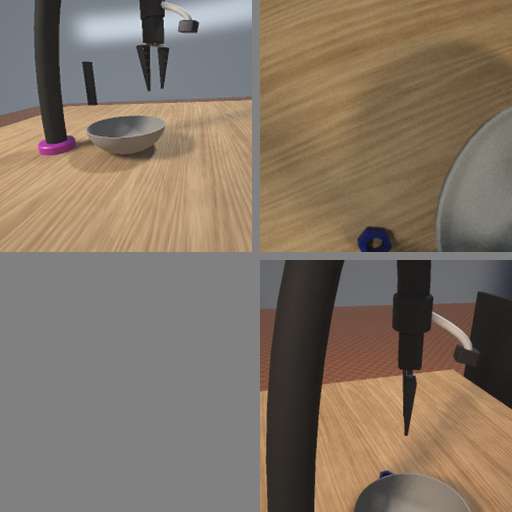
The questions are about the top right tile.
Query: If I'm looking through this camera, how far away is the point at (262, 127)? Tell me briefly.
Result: 23.1 centimetres from the camera.
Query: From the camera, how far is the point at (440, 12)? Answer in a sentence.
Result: I'd estimate 24.3 centimetres.
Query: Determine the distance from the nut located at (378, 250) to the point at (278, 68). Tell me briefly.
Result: About 17.6 centimetres apart.
